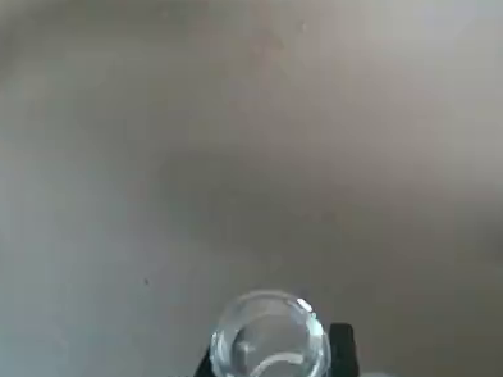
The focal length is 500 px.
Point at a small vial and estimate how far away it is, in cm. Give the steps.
Position in the image: (269, 353)
Edges: (213, 369), (329, 369)
Apparent size = 329 - 213 = 116 px
Real size ~ 2.8 cm
Distance from the camera = focal length * real size / apparent size = 500 * 2.8 / 116 = 12.1 cm
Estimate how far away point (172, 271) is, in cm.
31.6
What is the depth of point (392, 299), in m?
0.304
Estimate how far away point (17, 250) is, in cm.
32.5
